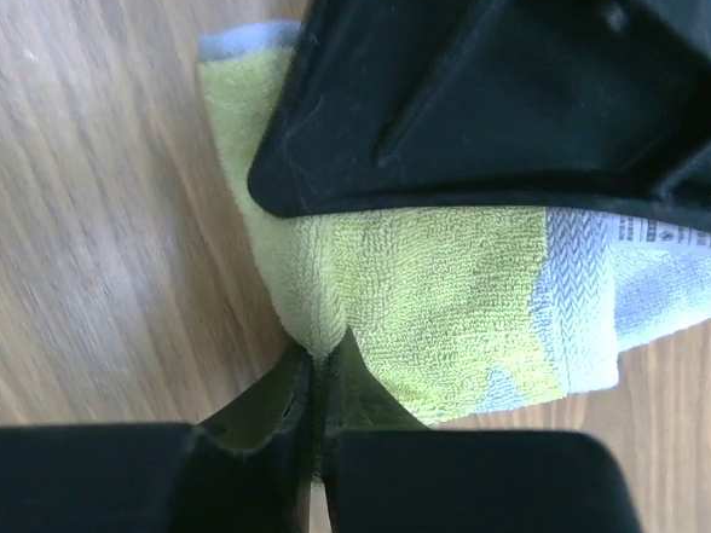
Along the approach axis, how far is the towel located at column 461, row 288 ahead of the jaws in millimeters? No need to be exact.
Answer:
10 mm.
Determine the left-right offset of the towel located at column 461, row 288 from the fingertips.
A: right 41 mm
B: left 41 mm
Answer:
A
